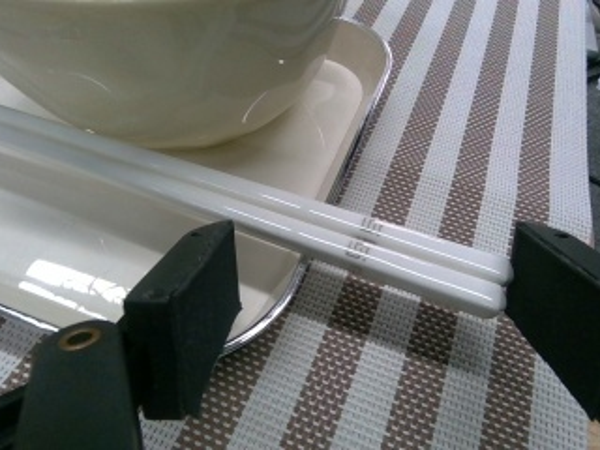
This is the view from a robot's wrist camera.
Could you estimate how far the surface at (x=447, y=212) is from the camera in cm? Round it. Digits only.
13
How far does the camera sit from the surface at (x=237, y=83) in cm? Round it. Digits only.
10
I'm wondering how far the surface at (x=499, y=141) is from the surface at (x=447, y=212). [cm] Round it. Digits only.
5
The surface at (x=171, y=359) or the surface at (x=321, y=51), which one's closer?
surface at (x=171, y=359)
So how far away from us is the surface at (x=499, y=141) in this picture in cm? Round it. Digits only.
15
From where this photo was taken, how far away is the surface at (x=484, y=344) in cm? Round it. Digits only.
11
Need depth of the surface at (x=225, y=370) from the camera. [cm] Round it. Digits only.
11
